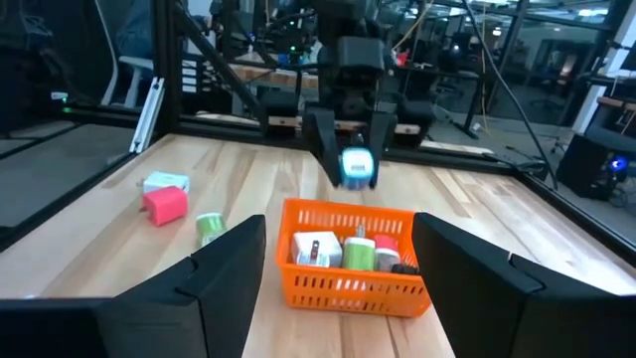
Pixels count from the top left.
Give the red block-shaped adapter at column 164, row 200's coordinates in the camera frame, in cm, with axes x right, y down, z forward.
(-17.3, 2.8, 36.9)
